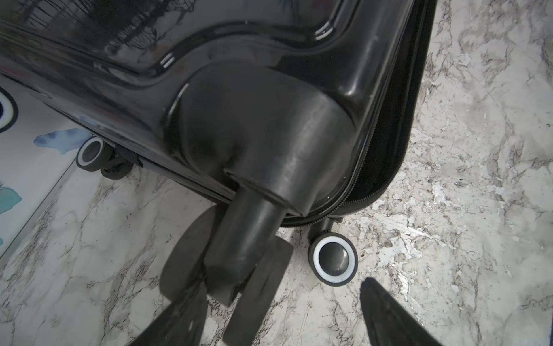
Input: Looking at the wheel at pixel <333, 254>, how wide is it?
Output: 56 mm
